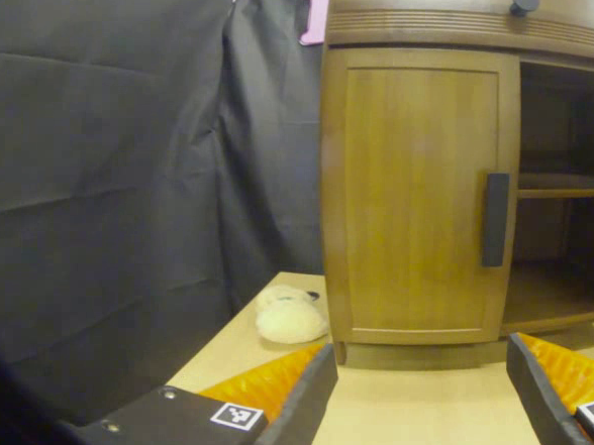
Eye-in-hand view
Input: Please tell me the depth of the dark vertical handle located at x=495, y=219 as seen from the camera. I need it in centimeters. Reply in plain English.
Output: The dark vertical handle located at x=495, y=219 is at a depth of 35.9 cm.
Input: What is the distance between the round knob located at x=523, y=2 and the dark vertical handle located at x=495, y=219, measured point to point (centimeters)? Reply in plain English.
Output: The dark vertical handle located at x=495, y=219 lies at a distance from the round knob located at x=523, y=2 of about 35.4 cm.
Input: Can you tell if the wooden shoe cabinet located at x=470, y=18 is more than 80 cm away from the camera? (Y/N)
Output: N
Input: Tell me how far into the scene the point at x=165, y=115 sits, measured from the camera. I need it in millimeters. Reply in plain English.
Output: The range from the camera to the point at x=165, y=115 is 999 mm.
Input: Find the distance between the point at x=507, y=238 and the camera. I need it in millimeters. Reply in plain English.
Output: From the viewpoint of this photo, the point at x=507, y=238 is 376 mm away.
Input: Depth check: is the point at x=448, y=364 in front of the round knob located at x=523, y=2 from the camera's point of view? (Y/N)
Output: N
